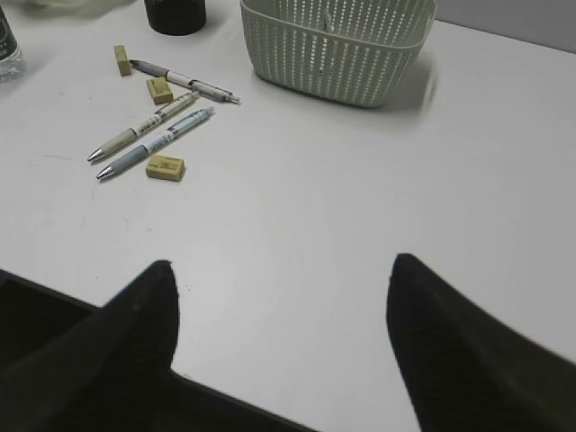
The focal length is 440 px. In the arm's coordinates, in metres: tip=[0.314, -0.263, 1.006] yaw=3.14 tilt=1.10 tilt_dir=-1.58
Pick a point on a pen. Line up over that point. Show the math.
Pen: pixel (139, 153)
Going straight down, the gripper lands: below the picture
Gap right in the picture: about -0.134 m
Gap up in the picture: about 0.257 m
Picture right, in the arm's axes = (cos(yaw), sin(yaw)) = (cos(3.14), sin(3.14)) = (-1.000, 0.002)
Picture up, in the arm's axes = (-sin(yaw), cos(yaw)) = (-0.002, -1.000)
Move = gap right * picture right + gap up * picture up = -0.134 * (-1.000, 0.002) + 0.257 * (-0.002, -1.000) = (0.133, -0.257) m
Goal = tip + move = (0.314, -0.263) + (0.133, -0.257) = (0.447, -0.520) m
Distance to move = sqrt(0.133^2 + (-0.257)^2) = 0.289 m
Lined up already (within 0.02 m)? 0.289 >= 0.02, so no
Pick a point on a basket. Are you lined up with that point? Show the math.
Basket: pixel (346, 51)
Going straight down, the gripper lands: below the picture
Gap right in the picture: about 0.073 m
Gap up in the picture: about 0.344 m
Picture right, in the arm's axes = (cos(yaw), sin(yaw)) = (cos(3.14), sin(3.14)) = (-1.000, 0.002)
Picture up, in the arm's axes = (-sin(yaw), cos(yaw)) = (-0.002, -1.000)
Move = gap right * picture right + gap up * picture up = 0.073 * (-1.000, 0.002) + 0.344 * (-0.002, -1.000) = (-0.074, -0.344) m
Goal = tip + move = (0.314, -0.263) + (-0.074, -0.344) = (0.240, -0.607) m
Distance to move = sqrt((-0.074)^2 + (-0.344)^2) = 0.352 m
Lined up (within 0.02 m)? 0.352 >= 0.02, so no
